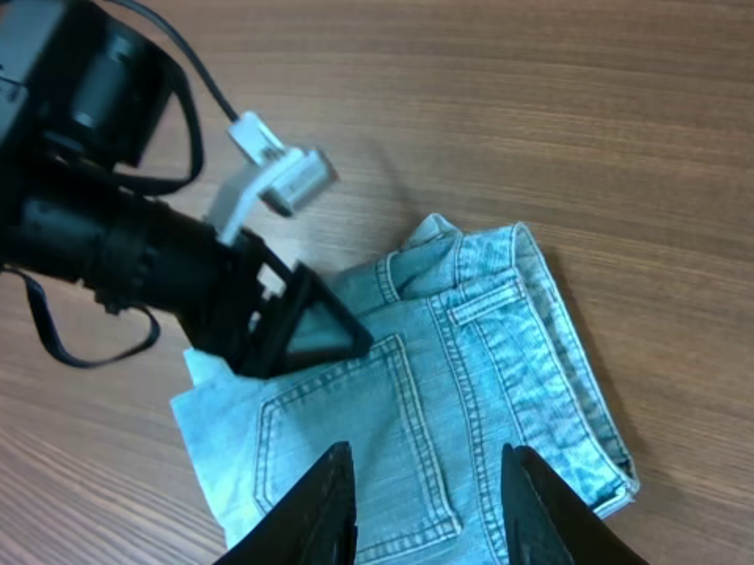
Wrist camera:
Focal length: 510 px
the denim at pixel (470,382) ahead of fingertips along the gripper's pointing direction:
19.7 cm.
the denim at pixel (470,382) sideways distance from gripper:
1.8 cm to the right.
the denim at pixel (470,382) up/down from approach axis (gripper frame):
12.2 cm down.
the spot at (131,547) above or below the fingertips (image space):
Below.
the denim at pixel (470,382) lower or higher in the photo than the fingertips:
Higher.
